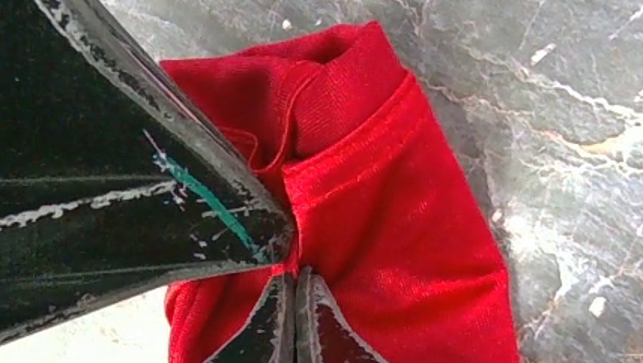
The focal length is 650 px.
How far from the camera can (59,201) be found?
4.22 inches

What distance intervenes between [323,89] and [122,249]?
0.052 m

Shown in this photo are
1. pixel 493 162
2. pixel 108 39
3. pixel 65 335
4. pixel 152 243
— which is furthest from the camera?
pixel 65 335

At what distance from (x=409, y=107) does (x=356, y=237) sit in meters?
0.030

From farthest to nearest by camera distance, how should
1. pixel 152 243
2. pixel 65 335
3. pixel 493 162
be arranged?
pixel 65 335 → pixel 493 162 → pixel 152 243

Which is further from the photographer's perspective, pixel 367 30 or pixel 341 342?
pixel 367 30

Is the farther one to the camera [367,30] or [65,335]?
[65,335]

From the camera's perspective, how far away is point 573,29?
13.7 centimetres

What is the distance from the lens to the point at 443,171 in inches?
5.46

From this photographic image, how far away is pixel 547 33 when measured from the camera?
0.139m

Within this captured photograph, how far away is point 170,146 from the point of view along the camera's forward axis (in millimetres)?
112

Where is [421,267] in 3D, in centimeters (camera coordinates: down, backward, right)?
(1.9, -14.1, 2.2)

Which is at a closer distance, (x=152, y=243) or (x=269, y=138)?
(x=152, y=243)

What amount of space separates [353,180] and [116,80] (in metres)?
0.054

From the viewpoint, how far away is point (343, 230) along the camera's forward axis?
140 mm

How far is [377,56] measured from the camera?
0.446 ft

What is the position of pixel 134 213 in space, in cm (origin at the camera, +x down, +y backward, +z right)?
(0.6, -11.7, -3.4)

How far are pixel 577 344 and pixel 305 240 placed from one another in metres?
0.061

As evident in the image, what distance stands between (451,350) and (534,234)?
0.030 meters

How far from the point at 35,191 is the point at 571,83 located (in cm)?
10.6

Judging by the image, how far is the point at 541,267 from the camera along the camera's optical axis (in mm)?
138

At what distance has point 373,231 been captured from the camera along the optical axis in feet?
0.464

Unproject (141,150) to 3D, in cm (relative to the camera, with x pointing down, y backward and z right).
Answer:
(-0.5, -11.0, -3.1)
